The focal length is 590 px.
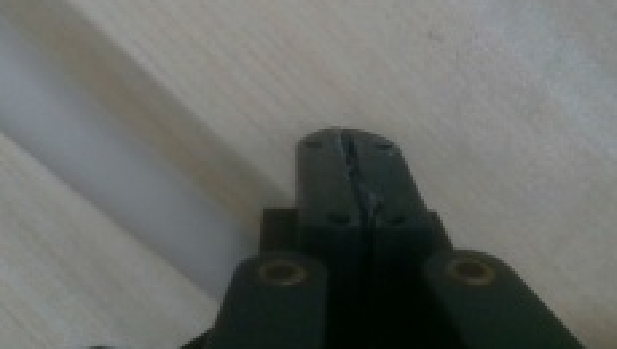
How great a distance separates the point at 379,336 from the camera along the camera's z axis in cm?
8.2

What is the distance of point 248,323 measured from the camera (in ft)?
0.205

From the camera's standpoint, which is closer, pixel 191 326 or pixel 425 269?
pixel 425 269

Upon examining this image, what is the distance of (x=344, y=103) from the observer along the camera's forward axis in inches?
4.71

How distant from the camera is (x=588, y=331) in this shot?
0.403ft

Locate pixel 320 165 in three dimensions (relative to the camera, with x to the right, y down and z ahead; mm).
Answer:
(2, -2, 89)

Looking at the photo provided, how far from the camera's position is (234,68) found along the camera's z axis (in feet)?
0.392

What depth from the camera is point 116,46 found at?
0.393 feet

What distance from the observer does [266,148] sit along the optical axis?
12.1 centimetres

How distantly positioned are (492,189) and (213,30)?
0.216 feet

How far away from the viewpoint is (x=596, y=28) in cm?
11.7

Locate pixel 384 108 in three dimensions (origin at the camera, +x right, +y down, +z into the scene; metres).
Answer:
(0.016, -0.014, 0.119)

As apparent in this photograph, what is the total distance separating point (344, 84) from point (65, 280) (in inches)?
2.86

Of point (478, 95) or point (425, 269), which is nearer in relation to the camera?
point (425, 269)

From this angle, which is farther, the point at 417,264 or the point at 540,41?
the point at 540,41

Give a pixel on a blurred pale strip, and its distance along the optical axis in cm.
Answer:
(54, 138), 12.2 cm

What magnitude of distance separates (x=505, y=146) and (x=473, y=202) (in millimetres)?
13

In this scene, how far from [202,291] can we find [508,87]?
7.6cm
